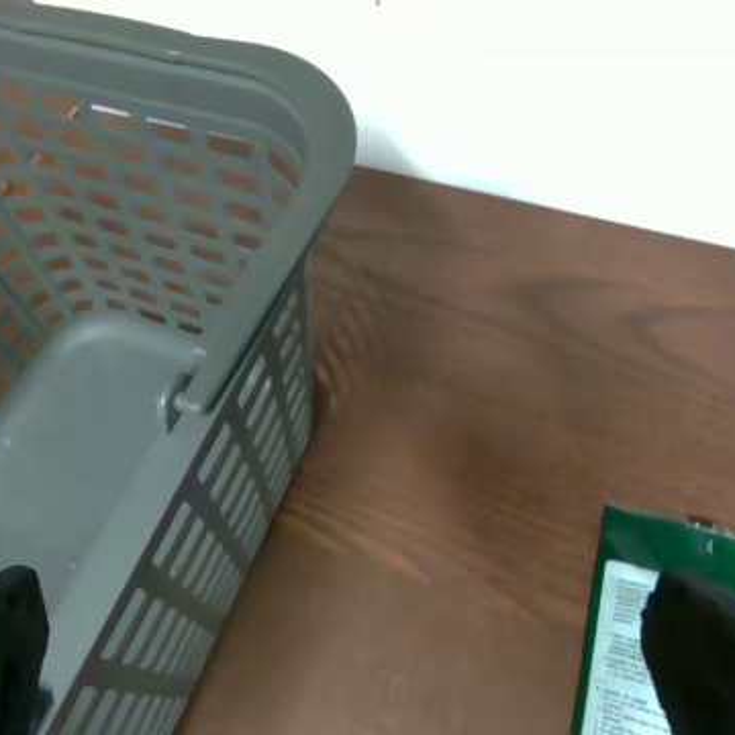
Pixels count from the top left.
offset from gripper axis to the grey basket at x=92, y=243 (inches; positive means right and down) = -6.9, 2.1
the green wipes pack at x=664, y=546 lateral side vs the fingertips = right
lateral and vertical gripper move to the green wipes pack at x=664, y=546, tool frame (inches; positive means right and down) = 8.5, 9.1
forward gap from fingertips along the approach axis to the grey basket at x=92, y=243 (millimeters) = 386
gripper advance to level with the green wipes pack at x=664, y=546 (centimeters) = 27.6
